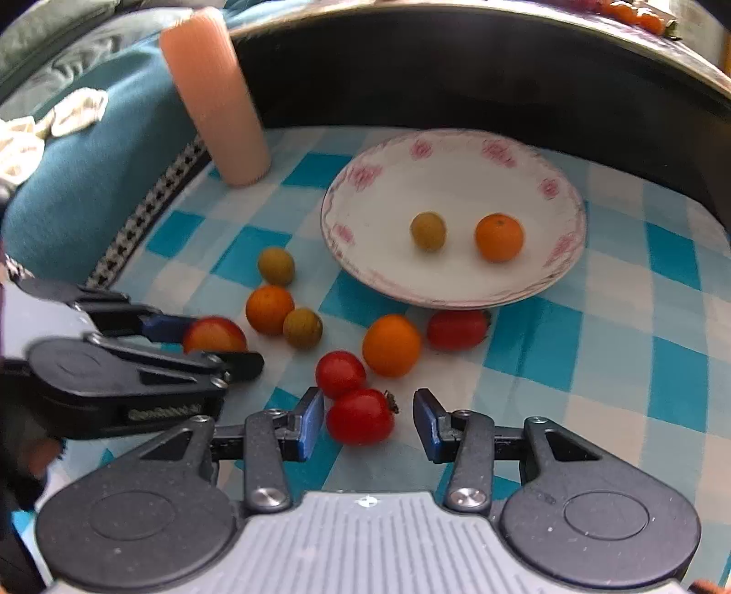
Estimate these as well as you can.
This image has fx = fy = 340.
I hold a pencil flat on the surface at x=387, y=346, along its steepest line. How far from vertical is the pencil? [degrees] approx. 63°
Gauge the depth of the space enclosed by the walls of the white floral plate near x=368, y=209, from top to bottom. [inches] approx. 1.1 inches
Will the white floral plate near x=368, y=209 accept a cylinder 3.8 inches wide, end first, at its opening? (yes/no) yes
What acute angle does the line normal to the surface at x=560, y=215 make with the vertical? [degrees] approx. 48°
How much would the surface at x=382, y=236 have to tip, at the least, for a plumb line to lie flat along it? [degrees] approx. 79°
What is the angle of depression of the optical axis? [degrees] approx. 55°
